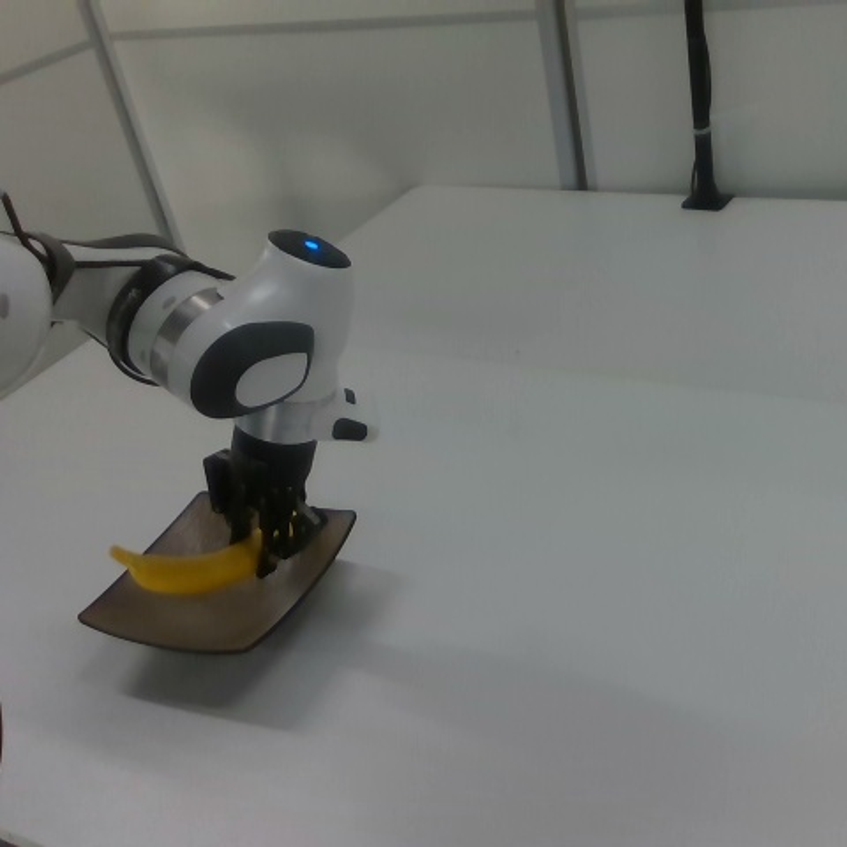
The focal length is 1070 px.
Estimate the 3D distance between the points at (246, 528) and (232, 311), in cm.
31.7
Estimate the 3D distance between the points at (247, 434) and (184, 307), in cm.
17.2
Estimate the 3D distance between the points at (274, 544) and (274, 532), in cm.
1.4
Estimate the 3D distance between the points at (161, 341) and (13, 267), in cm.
19.7
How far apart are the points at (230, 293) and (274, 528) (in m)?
0.278
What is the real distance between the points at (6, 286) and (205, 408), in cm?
23.4
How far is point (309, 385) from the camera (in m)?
0.928
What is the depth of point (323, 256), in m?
0.876
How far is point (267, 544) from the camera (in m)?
1.036
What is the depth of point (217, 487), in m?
1.044
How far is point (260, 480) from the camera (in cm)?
97.7
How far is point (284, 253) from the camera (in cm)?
86.2
